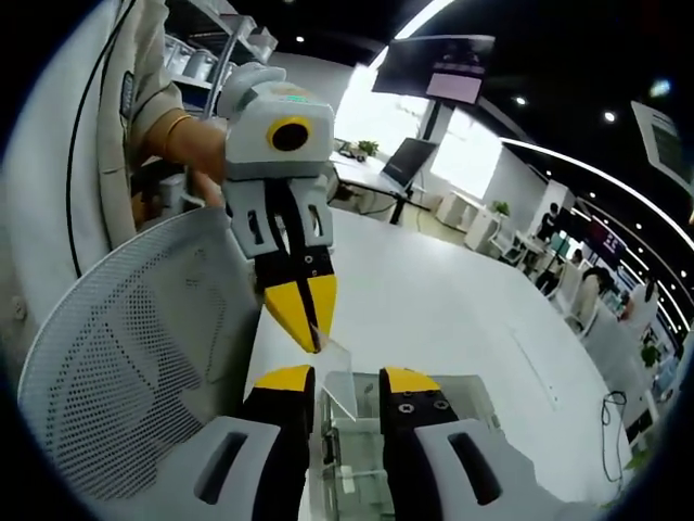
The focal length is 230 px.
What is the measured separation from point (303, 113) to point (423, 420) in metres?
0.160

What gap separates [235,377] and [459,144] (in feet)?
17.902

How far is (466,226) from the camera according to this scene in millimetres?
4189

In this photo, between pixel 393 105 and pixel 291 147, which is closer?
pixel 291 147

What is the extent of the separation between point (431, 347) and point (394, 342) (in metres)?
0.070

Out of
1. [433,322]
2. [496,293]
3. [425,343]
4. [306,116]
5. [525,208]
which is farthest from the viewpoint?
[525,208]

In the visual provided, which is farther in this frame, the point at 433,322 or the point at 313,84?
the point at 313,84

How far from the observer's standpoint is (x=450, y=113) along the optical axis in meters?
3.826

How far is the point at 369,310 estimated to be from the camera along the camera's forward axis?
383mm

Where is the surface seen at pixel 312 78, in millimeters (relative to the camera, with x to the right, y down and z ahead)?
(-696, -3747, 3443)

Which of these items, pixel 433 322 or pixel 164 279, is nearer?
pixel 164 279

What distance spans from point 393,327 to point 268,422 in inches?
12.84

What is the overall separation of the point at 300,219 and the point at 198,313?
0.150 metres

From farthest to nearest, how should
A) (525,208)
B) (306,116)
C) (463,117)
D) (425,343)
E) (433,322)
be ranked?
1. (525,208)
2. (463,117)
3. (433,322)
4. (425,343)
5. (306,116)

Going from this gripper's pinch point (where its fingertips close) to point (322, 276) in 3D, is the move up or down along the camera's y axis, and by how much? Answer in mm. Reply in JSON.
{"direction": "up", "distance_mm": 55}

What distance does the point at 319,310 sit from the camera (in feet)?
0.470

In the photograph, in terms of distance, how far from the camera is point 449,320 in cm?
43.0

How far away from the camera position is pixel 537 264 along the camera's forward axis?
3.088 metres

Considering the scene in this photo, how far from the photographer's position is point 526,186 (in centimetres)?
427.9

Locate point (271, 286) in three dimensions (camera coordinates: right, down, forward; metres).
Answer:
(-0.047, 0.013, 0.136)

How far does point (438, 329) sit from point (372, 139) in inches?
181.03

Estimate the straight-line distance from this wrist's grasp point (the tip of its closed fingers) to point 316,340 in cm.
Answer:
3.0

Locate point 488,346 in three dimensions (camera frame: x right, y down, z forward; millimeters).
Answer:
(292, 168, 390)

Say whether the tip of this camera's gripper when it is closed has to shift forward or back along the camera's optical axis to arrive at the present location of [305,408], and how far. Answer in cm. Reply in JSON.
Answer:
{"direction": "back", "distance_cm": 5.3}

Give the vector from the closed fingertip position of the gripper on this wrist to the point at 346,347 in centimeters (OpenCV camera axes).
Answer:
(-0.6, 5.2, 17.7)

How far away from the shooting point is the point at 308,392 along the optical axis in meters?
0.083

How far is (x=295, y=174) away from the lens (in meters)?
0.160
